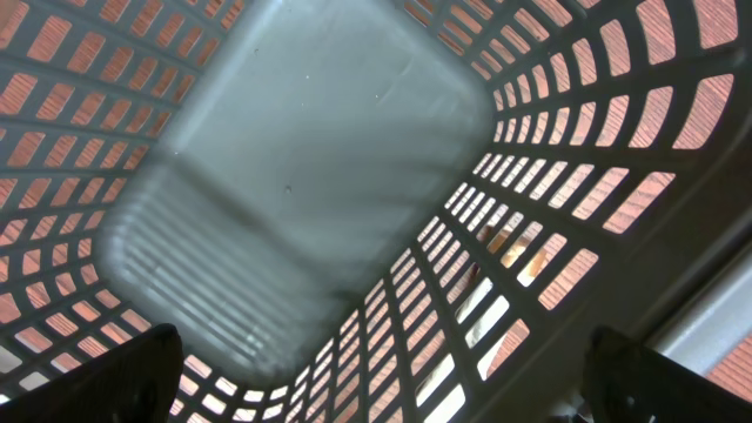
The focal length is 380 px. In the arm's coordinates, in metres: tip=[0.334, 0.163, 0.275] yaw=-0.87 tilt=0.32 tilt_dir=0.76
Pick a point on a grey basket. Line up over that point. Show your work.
Grey basket: pixel (568, 150)
Going straight down, the gripper lands at: (381, 211)
Gap right in the picture ≈ 0.101 m
Gap up in the picture ≈ 0.053 m
Picture right, in the arm's axes = (cos(yaw), sin(yaw)) = (cos(-0.87), sin(-0.87)) = (0.645, -0.764)
Picture up, in the arm's axes = (-sin(yaw), cos(yaw)) = (0.764, 0.645)
Move = gap right · picture right + gap up · picture up = 0.101 · (0.645, -0.764) + 0.053 · (0.764, 0.645) = (0.106, -0.043) m
New position = tip + move = (0.334, 0.163) + (0.106, -0.043) = (0.440, 0.120) m
Distance to move = √(0.106² + (-0.043)²) = 0.114 m
Lined up to begin with (within 0.02 m)? 0.114 ≥ 0.02, so no
